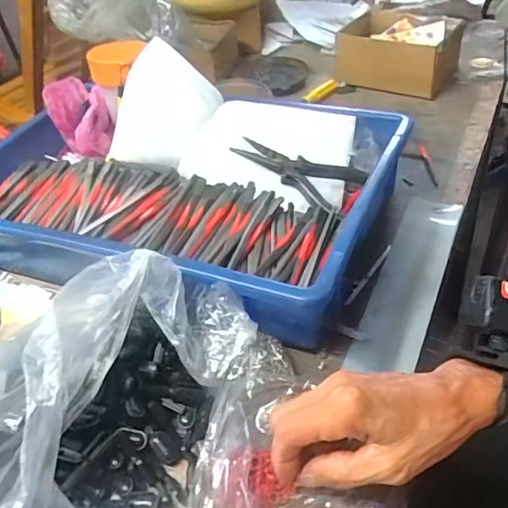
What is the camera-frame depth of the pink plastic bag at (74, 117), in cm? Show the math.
Opposite edges: (78, 78), (78, 155)
Actual size across the view ≈ 9.0 cm
Apparent size = 155 − 78 = 77 px
Focal length ≈ 520 px
Distance = focal length × actual size / apparent size = 520 × 9.0 / 77 = 60.8 cm
